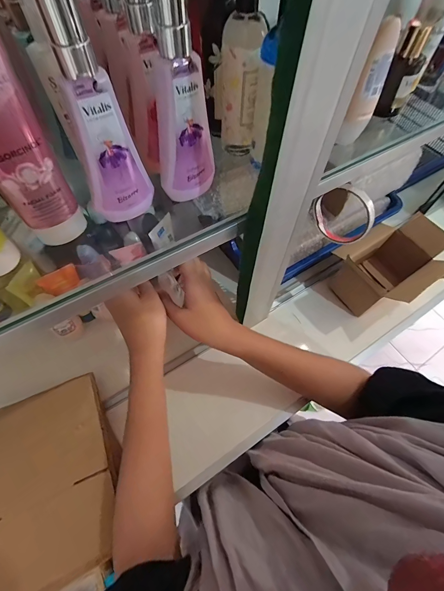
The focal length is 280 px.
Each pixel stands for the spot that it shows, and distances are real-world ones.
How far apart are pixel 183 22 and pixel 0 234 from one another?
0.206 meters

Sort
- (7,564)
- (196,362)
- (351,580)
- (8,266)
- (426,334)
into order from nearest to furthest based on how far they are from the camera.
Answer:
(351,580) < (8,266) < (7,564) < (196,362) < (426,334)

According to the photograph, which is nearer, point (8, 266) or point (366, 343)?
point (8, 266)

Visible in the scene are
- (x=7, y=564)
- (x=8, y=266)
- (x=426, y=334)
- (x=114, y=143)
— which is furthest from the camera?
(x=426, y=334)

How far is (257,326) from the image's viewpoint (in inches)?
19.62

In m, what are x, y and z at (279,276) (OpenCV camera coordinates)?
(0.079, -0.026, 0.386)

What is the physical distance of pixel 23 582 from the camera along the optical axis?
0.974ft

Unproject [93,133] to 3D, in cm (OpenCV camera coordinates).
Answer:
(-9.3, -11.6, 20.3)

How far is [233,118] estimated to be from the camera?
292 millimetres

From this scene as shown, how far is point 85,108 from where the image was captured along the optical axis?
0.620 ft

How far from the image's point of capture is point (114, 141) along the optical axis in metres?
0.214

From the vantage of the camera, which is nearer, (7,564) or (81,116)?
(81,116)

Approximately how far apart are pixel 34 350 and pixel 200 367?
0.893ft

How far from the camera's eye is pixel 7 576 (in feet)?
0.976

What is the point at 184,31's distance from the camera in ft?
0.621

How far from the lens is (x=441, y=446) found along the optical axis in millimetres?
220

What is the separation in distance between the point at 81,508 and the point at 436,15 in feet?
2.375

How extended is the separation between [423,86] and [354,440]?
54.3 cm

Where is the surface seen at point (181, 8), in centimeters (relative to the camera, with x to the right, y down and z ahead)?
(-2.6, -18.3, 17.9)

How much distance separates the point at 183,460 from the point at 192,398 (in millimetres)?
82

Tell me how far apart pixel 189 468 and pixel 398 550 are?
27.4 cm

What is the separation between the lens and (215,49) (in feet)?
0.889

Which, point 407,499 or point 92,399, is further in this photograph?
point 92,399
